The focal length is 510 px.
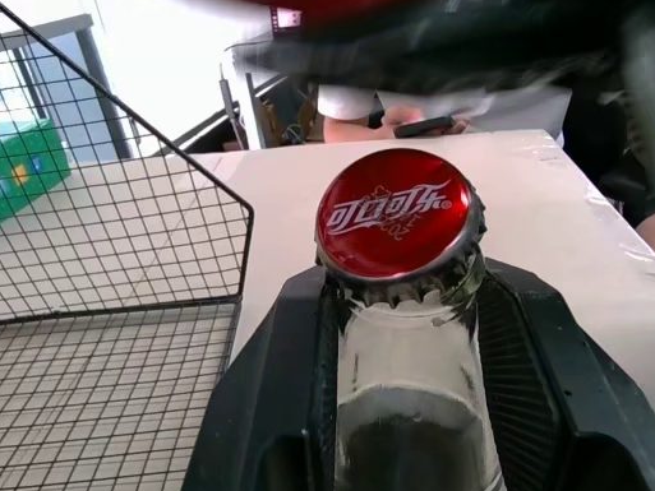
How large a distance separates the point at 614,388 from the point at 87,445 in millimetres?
276

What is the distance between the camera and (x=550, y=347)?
65mm

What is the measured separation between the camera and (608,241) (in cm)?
36.0

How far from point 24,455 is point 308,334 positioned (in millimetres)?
267

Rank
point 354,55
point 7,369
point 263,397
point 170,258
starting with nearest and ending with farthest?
point 263,397 < point 354,55 < point 7,369 < point 170,258

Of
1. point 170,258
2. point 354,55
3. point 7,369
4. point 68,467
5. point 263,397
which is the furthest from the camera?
point 170,258

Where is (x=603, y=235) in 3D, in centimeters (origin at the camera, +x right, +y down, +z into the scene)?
(20.9, -0.8, 36.9)

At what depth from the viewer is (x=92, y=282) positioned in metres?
0.405

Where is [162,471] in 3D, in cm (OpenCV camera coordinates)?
(-7.9, 10.9, 24.7)

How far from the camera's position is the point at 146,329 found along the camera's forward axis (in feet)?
1.136

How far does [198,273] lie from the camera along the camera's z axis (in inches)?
15.56

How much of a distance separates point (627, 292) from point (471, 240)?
29.4 centimetres

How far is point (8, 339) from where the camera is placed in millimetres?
358

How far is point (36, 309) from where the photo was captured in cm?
37.5

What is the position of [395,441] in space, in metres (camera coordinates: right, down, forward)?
(0.012, 0.036, 0.091)

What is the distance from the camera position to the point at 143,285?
0.393 m

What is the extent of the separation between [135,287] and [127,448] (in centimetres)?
15.3

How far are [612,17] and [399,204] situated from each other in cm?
5.6

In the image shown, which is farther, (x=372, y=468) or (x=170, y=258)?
(x=170, y=258)

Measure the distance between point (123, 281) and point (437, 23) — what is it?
36.8 centimetres

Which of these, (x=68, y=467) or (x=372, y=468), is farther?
(x=68, y=467)

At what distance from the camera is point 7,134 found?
0.535 meters

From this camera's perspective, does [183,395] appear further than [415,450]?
Yes
